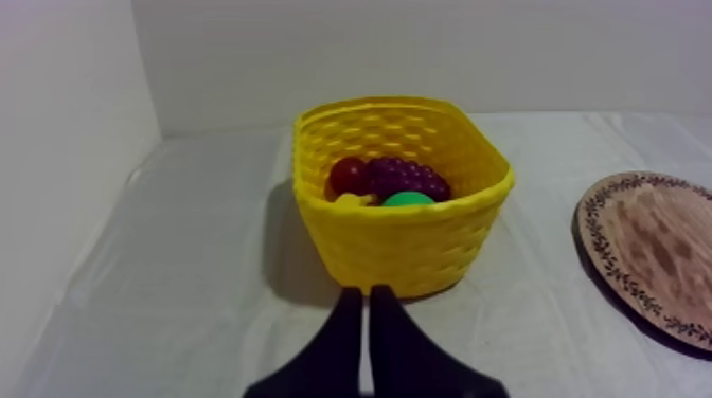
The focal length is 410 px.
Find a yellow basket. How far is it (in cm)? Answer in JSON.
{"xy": [403, 254], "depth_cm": 31.8}
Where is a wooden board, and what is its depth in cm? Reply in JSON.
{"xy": [657, 254], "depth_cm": 35.8}
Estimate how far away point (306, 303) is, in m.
0.369
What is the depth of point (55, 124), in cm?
39.3
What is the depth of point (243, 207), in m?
0.508
